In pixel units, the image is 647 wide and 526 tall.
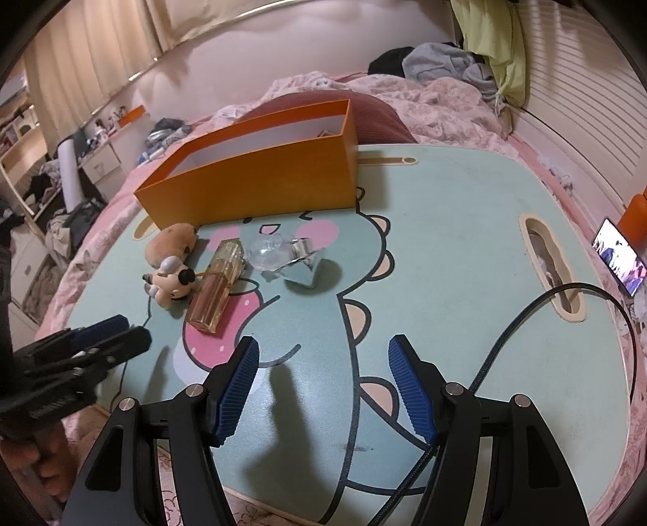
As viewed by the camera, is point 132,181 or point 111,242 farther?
point 132,181

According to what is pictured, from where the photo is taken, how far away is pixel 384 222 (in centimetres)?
18.5

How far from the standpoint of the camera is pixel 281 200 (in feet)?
0.676

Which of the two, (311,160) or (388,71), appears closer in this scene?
(311,160)

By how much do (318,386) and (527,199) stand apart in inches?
9.58

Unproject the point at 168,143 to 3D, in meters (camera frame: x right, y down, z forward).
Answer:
(-0.889, -0.760, 1.083)

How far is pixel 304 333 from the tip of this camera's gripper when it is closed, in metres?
0.016

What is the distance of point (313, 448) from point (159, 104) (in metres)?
1.783

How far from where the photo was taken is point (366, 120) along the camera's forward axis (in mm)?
277

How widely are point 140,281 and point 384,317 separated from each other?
240mm

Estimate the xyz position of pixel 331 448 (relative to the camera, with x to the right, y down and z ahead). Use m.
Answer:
(0.004, 0.081, 0.097)

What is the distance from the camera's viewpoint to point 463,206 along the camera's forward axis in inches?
7.09

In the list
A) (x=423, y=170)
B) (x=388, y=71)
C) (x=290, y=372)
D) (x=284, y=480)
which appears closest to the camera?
(x=284, y=480)

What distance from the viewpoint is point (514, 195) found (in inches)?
6.98

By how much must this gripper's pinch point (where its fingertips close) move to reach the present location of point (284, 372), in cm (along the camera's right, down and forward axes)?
(-2.1, 1.6, -0.2)

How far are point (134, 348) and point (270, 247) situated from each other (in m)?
0.121

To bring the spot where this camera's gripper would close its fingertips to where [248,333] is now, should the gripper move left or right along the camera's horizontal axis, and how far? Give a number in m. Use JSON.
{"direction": "left", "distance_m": 0.048}

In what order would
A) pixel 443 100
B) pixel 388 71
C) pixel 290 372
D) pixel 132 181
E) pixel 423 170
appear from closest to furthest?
pixel 290 372 → pixel 423 170 → pixel 443 100 → pixel 388 71 → pixel 132 181

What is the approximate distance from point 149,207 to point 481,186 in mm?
353

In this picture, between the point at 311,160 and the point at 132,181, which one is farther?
the point at 132,181

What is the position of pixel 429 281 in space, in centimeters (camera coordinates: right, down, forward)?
(6.6, 0.3, 14.4)

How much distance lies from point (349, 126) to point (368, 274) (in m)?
0.136

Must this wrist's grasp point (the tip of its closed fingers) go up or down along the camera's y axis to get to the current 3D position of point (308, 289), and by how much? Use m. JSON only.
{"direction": "up", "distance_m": 0.028}

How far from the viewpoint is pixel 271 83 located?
1007 millimetres

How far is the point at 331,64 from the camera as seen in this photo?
2.978ft

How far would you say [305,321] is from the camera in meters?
0.145

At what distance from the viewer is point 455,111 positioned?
1.726 feet
